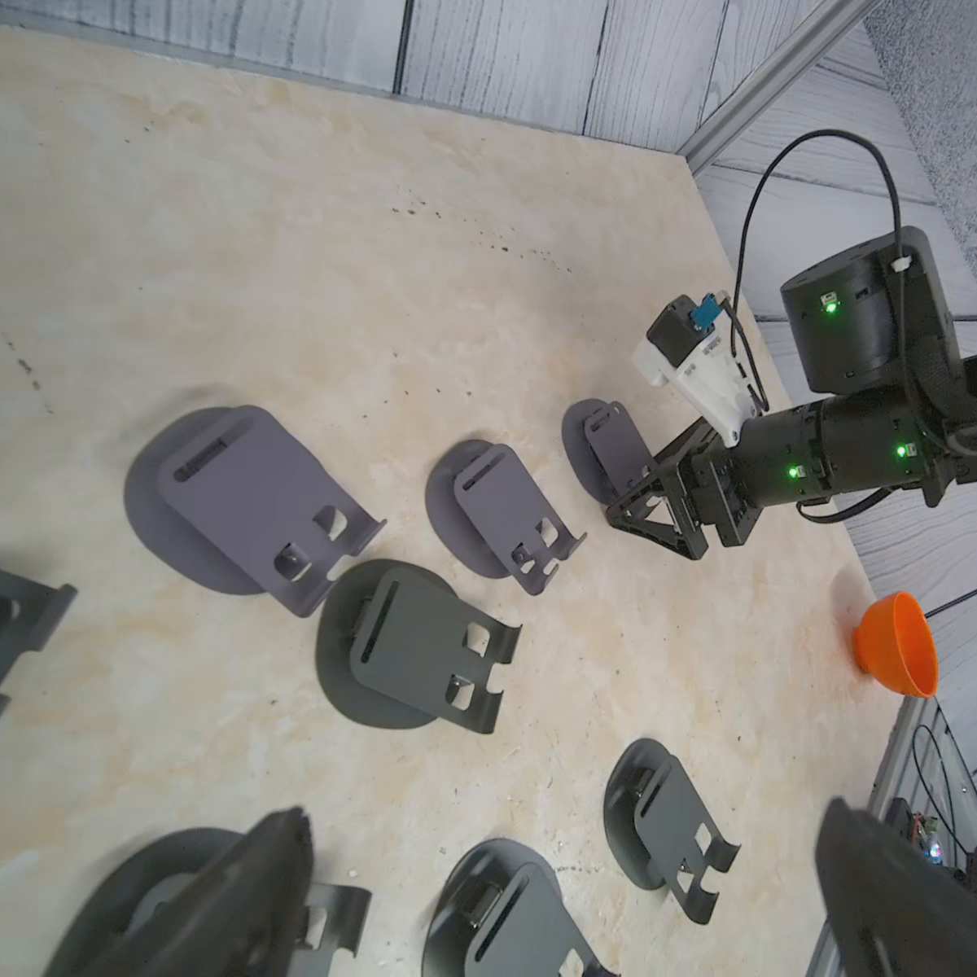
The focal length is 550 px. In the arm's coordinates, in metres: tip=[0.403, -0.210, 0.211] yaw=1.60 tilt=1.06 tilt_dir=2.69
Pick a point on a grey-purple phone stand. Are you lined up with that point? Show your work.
Grey-purple phone stand: pixel (601, 449)
Spot straight below the gripper: (267, 798)
Gap right in the picture ≈ 0.185 m
Gap up in the picture ≈ 0.217 m
Picture right, in the arm's axes = (cos(yaw), sin(yaw)) = (cos(1.60), sin(1.60)) = (-0.029, 1.000)
Picture up, in the arm's axes = (-sin(yaw), cos(yaw)) = (-1.000, -0.029)
Move = gap right × picture right + gap up × picture up = 0.185 × (-0.029, 1.000) + 0.217 × (-1.000, -0.029) = (-0.222, 0.179) m
New position = tip + move = (0.403, -0.210) + (-0.222, 0.179) = (0.181, -0.031) m
Length of the move = √((-0.222)² + 0.179²) = 0.285 m
Lined up (within 0.02 m)? 0.285 ≥ 0.02, so no
